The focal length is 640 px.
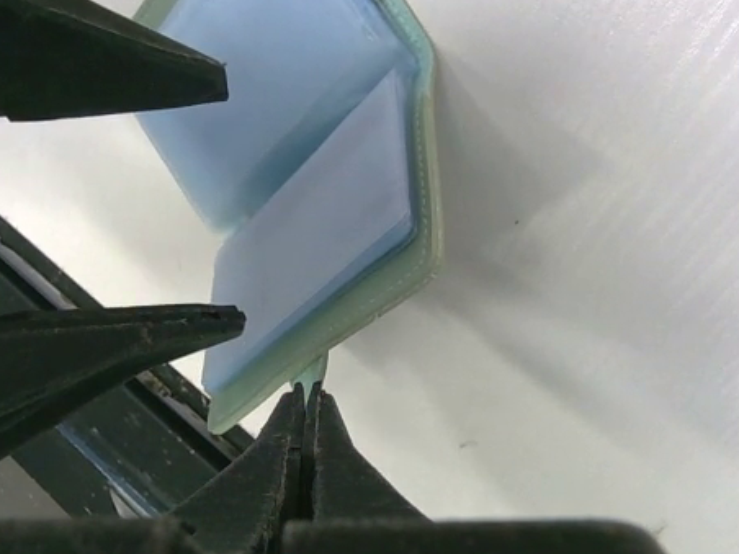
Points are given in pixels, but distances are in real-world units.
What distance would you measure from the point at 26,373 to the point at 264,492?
0.179ft

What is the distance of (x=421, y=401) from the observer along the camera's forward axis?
0.220 metres

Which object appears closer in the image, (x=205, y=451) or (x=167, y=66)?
(x=167, y=66)

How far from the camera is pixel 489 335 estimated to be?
0.657 ft

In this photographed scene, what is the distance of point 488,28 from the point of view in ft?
0.574

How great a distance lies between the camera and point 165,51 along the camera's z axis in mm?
157

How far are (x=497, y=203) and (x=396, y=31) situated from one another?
0.056 m

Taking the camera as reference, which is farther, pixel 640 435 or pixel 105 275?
pixel 105 275

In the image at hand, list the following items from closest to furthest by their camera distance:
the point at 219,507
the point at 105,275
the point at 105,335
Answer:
1. the point at 219,507
2. the point at 105,335
3. the point at 105,275

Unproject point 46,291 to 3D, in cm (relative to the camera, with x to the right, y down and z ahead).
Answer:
(-16.3, 0.7, 31.6)

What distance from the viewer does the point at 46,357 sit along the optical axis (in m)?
0.114

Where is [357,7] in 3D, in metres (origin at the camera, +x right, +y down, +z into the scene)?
(-0.004, -0.076, 0.187)

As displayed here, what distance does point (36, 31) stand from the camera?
13.7 centimetres

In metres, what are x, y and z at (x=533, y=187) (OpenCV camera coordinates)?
(0.045, -0.024, 0.181)

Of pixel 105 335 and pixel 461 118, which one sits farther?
pixel 461 118

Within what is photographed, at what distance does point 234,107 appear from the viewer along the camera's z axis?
20.6 cm

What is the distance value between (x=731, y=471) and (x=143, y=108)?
0.622 ft

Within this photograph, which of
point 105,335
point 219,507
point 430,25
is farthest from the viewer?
point 430,25

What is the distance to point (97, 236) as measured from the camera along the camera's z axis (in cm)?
27.7

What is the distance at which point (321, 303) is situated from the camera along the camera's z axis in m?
0.155

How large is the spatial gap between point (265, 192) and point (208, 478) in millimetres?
156

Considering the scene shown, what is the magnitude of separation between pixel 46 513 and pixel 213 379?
0.915 ft

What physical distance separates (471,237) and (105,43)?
0.362 ft
